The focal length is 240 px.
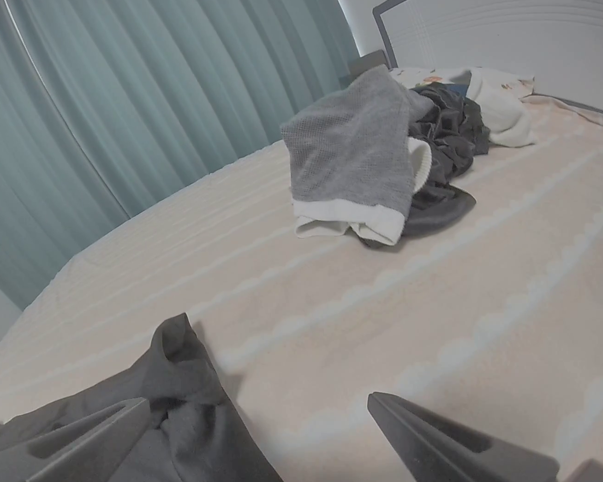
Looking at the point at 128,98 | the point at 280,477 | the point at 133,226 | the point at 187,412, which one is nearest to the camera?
the point at 280,477

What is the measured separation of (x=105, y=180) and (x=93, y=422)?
1.631 metres

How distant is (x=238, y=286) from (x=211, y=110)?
132.1cm

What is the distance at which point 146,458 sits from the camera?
9.3cm

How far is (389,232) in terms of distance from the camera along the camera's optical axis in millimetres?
199

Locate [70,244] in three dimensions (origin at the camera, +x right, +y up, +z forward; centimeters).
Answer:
(-162.5, 4.5, 122.1)

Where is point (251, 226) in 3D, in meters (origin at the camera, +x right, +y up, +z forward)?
(-0.072, 0.022, 0.349)

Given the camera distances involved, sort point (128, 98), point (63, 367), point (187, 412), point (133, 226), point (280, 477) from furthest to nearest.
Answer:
point (128, 98), point (133, 226), point (63, 367), point (187, 412), point (280, 477)

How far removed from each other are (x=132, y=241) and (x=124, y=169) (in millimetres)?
929

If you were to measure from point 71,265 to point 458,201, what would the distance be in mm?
1355

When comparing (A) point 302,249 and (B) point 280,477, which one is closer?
(B) point 280,477

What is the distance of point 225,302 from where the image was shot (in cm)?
21.8

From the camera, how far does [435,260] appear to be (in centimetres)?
18.5

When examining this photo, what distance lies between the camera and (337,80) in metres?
1.383

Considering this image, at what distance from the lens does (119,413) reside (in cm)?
5.2

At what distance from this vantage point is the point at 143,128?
1.130 metres

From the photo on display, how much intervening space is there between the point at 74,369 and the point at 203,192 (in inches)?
24.78

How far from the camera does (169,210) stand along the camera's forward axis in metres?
0.721

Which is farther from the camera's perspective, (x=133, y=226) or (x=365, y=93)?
(x=133, y=226)

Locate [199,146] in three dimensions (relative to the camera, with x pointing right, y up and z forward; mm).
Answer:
(-565, 561, 1275)

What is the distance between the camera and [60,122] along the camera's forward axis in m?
0.912

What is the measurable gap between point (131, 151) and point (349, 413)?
1.577 m

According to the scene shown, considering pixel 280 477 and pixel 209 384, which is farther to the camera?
pixel 209 384
